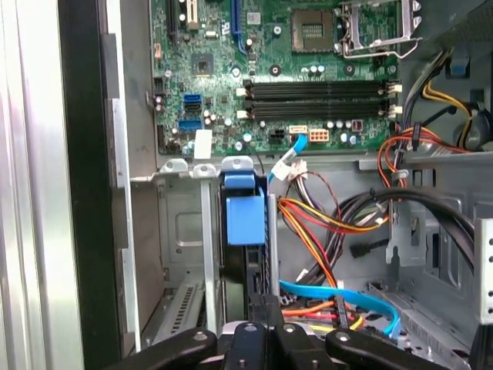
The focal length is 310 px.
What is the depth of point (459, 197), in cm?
23.1
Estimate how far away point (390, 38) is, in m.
0.303
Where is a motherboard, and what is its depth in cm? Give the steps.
Location: (256, 72)
Endpoints: (154, 78), (397, 75)
Apparent span = √((397 - 154)² + (78 - 75)²) = 243 px
True span ≈ 24.2 cm
Depth = focal length × true span / apparent span = 310 × 24.2 / 243 = 30.9 cm
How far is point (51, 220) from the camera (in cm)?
32.1
